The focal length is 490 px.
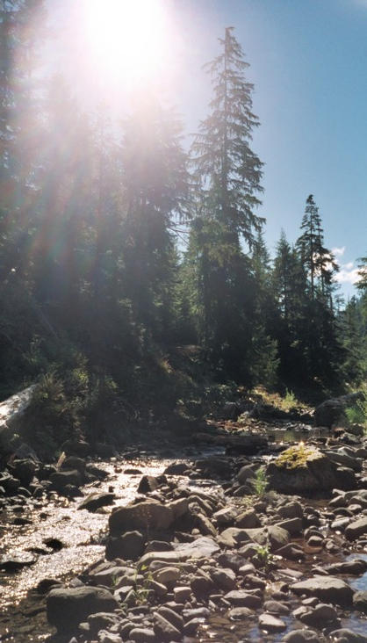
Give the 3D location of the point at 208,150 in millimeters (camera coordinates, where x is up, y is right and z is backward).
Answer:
(10457, 1532, -29906)

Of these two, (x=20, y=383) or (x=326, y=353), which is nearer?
(x=20, y=383)

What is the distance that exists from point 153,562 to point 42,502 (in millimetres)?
3581

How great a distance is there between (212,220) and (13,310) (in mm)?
13180

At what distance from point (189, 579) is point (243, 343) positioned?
71.7 feet

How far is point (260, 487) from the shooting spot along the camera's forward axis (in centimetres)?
858

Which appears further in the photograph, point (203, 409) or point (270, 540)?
point (203, 409)

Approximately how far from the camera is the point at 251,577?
508cm

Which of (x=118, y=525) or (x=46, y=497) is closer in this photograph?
(x=118, y=525)

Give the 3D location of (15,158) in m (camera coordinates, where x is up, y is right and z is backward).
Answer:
(6.71, -6.93, -20.12)

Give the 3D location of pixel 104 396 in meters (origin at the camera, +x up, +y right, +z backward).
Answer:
(-2.34, -2.45, -15.20)

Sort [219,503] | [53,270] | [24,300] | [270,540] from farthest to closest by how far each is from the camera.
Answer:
[53,270] > [24,300] > [219,503] > [270,540]

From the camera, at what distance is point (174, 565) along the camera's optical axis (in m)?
5.22

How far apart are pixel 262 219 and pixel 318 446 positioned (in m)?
19.2

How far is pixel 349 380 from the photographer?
118 ft

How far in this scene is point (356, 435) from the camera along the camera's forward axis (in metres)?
16.3

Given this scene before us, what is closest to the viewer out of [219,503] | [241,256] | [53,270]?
[219,503]

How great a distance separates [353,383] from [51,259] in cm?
2386

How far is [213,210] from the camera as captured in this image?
2922 cm

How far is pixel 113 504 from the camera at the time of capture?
815cm

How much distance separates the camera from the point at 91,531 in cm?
673

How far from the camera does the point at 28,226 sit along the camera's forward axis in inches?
834

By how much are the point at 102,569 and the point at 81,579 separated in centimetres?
25
